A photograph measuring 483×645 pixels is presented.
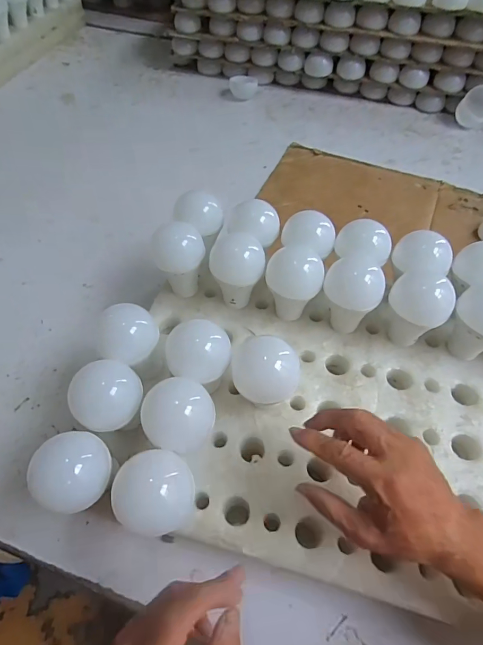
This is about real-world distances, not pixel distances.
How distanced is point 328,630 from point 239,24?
1132 mm

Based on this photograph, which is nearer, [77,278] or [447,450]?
[447,450]

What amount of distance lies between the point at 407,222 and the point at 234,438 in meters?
0.518

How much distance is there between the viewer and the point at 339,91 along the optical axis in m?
0.993

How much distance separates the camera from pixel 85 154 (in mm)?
858

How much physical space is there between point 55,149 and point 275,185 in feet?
1.565

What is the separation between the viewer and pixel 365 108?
0.950 metres

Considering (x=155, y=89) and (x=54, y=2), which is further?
(x=54, y=2)

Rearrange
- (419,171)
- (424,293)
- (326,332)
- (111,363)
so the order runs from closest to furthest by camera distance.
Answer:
1. (111,363)
2. (424,293)
3. (326,332)
4. (419,171)

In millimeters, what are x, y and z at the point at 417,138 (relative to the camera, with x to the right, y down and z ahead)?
(384, -399, 882)

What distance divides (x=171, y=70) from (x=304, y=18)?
14.13 inches

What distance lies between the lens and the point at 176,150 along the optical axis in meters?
0.903

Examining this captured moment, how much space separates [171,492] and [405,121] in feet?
3.059

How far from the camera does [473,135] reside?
89.8 centimetres

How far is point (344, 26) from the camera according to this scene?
0.886 metres

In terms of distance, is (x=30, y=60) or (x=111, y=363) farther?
(x=30, y=60)

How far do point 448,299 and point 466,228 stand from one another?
0.358 meters

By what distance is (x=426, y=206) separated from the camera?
74.9 cm

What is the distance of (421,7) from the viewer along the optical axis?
2.671 ft

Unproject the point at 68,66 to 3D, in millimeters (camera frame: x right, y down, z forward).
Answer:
(-463, -684, 1086)

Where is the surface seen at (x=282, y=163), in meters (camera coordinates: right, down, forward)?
(0.082, -0.322, 0.821)

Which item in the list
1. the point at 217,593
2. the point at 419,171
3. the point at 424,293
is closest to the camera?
the point at 217,593

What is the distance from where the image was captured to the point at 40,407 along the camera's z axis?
0.525m
